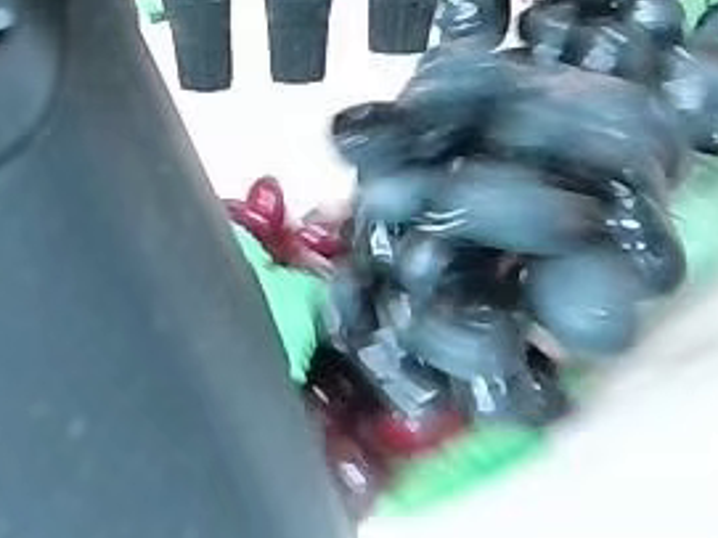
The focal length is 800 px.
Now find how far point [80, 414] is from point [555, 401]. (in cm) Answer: roughly 16 cm
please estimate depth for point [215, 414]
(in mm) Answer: 78 mm, roughly.
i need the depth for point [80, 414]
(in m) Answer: Depth: 0.07 m.
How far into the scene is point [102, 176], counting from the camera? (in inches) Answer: I'd say 2 in.
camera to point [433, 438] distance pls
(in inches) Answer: Somewhere near 9 in.
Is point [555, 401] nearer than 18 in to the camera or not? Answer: yes
